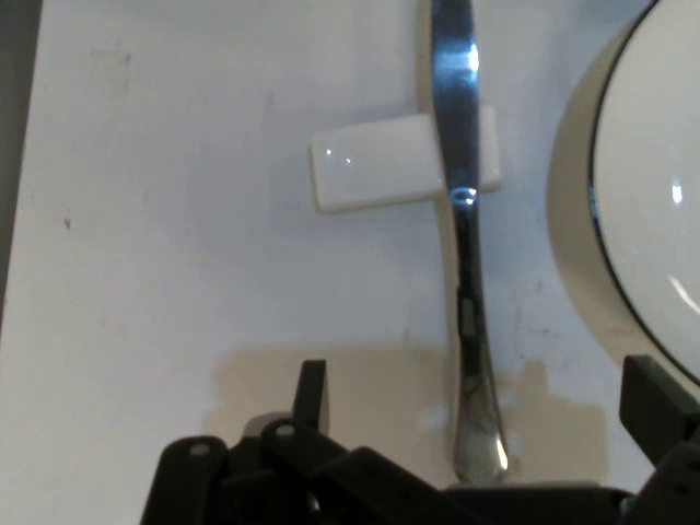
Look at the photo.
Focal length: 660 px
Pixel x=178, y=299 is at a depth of eleven inches.
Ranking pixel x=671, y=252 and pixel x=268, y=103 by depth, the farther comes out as pixel x=268, y=103.
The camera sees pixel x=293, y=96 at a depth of eleven inches.
